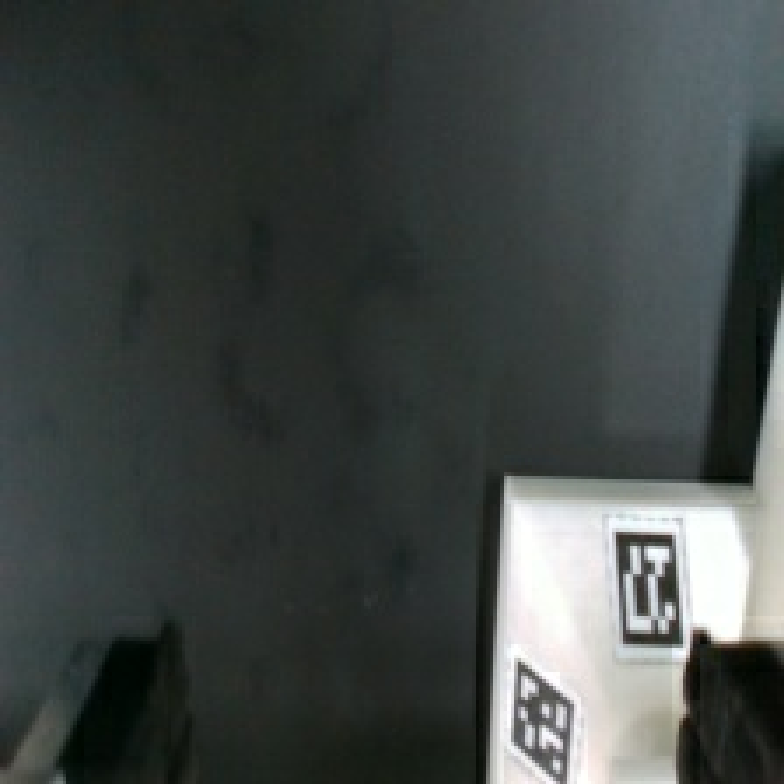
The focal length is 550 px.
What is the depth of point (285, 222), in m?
0.168
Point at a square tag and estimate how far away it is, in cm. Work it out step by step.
Position in the image: (645, 558)
Edges: (610, 590), (683, 585)
Apparent size = √((683 - 610)² + (590 - 585)²) = 73 px
Physical size ≈ 2.4 cm
Depth = focal length · physical size / apparent size = 550 · 2.4 / 73 = 18.1 cm
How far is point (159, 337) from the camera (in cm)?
17.4
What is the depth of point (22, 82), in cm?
15.7
